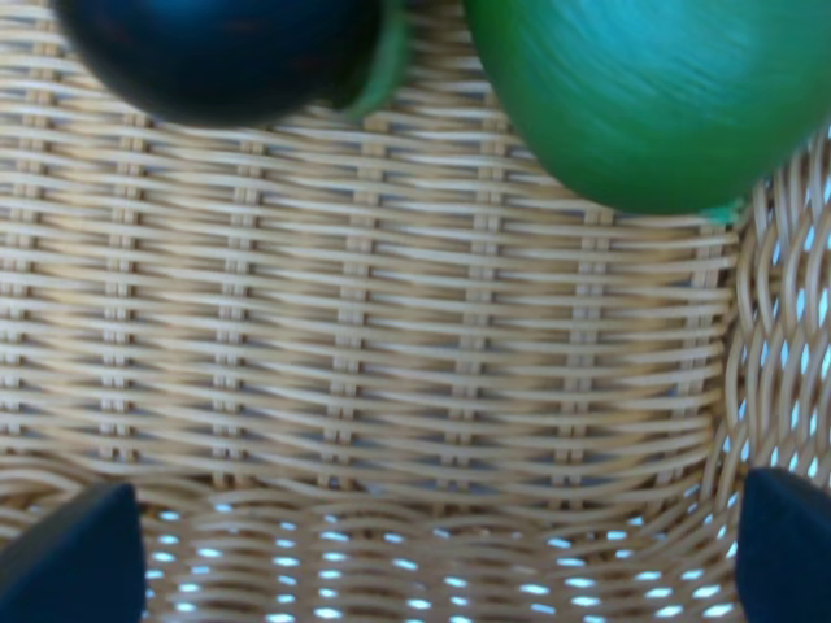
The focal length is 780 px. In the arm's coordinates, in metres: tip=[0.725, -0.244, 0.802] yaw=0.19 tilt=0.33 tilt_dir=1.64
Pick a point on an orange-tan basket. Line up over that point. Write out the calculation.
Orange-tan basket: pixel (391, 377)
Going straight down, the gripper lands at: (424, 428)
Gap right in the image: about -0.008 m
Gap up in the image: about 0.012 m
Image right, in the arm's axes = (cos(yaw), sin(yaw)) = (cos(0.19), sin(0.19)) = (0.982, 0.189)
Image up, in the arm's axes = (-sin(yaw), cos(yaw)) = (-0.189, 0.982)
Move = gap right * image right + gap up * image up = -0.008 * (0.982, 0.189) + 0.012 * (-0.189, 0.982) = (-0.010, 0.010) m
New position = tip + move = (0.725, -0.244) + (-0.010, 0.010) = (0.715, -0.234) m
Length of the move = sqrt((-0.010)^2 + 0.010^2) = 0.014 m
Already lined up (within 0.02 m)? 0.014 < 0.02, so yes
